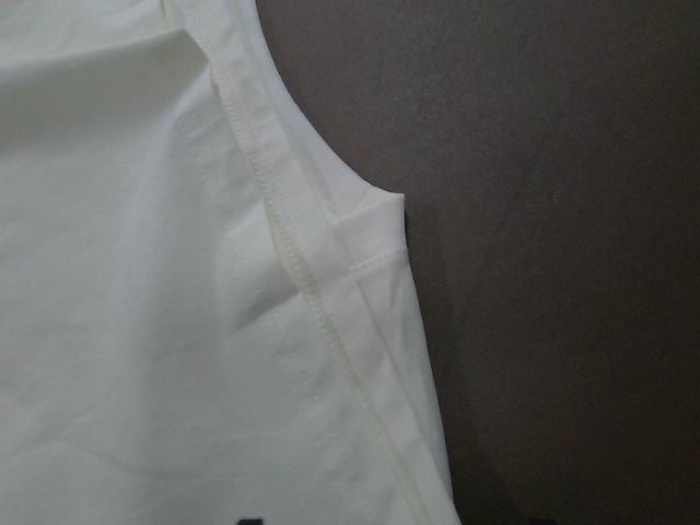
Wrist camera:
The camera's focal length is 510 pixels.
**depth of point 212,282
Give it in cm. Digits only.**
19.9

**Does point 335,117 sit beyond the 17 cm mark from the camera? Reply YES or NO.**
YES

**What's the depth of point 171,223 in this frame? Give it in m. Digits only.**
0.211

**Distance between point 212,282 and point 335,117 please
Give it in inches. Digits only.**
3.4

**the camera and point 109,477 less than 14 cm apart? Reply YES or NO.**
NO

